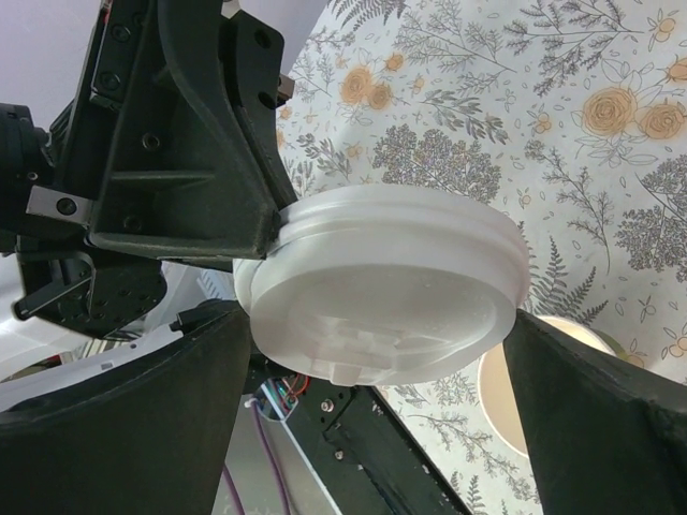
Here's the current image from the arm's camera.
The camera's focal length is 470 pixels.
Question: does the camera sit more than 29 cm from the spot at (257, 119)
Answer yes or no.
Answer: no

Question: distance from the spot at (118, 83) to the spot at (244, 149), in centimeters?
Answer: about 6.8 cm

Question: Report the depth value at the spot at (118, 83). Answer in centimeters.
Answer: about 16.7 cm

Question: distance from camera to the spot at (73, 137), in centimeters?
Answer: about 17.1 cm

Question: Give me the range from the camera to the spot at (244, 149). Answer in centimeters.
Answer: about 13.2 cm

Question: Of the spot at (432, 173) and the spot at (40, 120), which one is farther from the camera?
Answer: the spot at (40, 120)

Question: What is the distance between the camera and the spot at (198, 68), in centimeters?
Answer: about 15.5 cm

